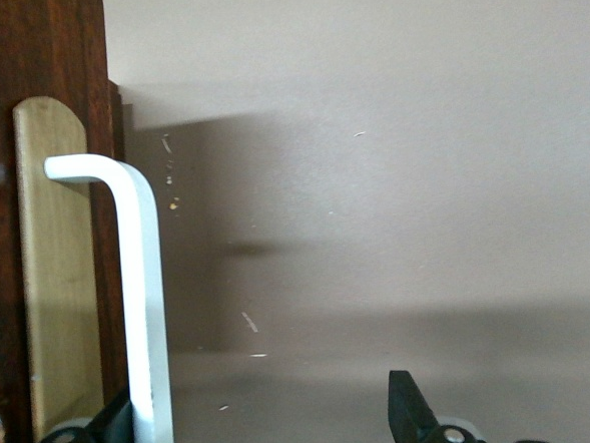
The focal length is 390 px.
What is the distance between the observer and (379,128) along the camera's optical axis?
0.257m

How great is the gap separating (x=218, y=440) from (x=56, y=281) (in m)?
0.199

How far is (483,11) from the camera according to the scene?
24.5 cm

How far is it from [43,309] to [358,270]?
0.595 ft

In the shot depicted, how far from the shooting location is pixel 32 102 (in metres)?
0.137

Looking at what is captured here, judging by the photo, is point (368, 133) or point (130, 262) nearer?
point (130, 262)

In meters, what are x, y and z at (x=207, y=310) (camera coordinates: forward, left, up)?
(0.279, 0.063, -0.064)

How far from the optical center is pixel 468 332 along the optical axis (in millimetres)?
245

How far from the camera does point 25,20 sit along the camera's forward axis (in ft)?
0.466

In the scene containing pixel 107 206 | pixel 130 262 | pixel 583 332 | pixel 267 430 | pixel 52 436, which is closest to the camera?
pixel 52 436

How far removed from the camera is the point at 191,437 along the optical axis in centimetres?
28.0

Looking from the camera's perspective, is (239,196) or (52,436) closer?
(52,436)

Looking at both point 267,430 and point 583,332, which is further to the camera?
point 267,430

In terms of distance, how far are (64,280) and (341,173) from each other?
0.576ft

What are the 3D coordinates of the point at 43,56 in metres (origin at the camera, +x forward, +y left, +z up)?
(0.147, 0.094, 0.062)

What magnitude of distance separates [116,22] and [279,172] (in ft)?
0.559

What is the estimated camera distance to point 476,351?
0.244 metres

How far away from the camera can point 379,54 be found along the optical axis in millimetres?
257

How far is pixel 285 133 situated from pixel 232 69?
0.198 feet

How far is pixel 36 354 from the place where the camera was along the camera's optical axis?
125 mm

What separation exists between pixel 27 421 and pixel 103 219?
7.6cm

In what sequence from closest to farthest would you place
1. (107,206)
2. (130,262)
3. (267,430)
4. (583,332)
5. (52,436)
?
(52,436)
(130,262)
(107,206)
(583,332)
(267,430)

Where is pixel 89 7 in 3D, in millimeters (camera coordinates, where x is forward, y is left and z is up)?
(173, 90, 94)
